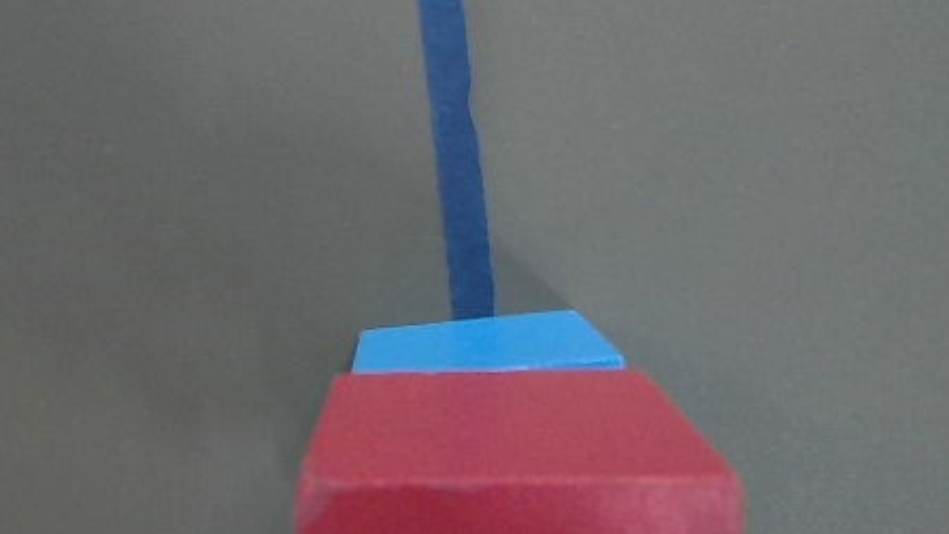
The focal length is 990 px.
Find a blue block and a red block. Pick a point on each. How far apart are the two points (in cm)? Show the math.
Blue block: at (537, 341), depth ≈ 19.0 cm
Red block: at (507, 507), depth ≈ 11.0 cm
Difference across the image ≈ 1.2 cm
Depth difference = 19.0 − 11.0 = 8.0 cm
Total distance = √(difference across the image² + depth difference²) = √(1.2² + 8.0²) = 8.1 cm
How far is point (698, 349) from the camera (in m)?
0.220
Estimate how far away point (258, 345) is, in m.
0.218
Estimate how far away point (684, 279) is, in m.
0.220
